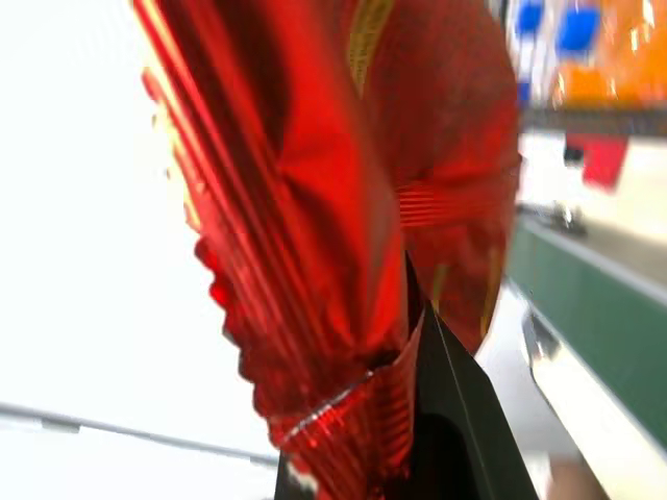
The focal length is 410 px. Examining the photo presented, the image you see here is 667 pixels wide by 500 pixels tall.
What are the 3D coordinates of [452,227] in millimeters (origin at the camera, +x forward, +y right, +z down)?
(105, 30, -6)

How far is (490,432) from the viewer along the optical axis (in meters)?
0.062

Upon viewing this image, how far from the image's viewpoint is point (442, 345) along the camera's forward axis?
7.1 centimetres

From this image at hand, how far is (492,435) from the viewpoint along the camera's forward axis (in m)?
0.062

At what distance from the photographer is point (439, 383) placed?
0.065 m

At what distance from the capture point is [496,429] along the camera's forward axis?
64 mm

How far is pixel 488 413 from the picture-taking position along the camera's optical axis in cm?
6.5

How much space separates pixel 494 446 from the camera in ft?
0.201

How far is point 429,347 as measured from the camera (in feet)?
0.229

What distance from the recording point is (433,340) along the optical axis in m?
0.071
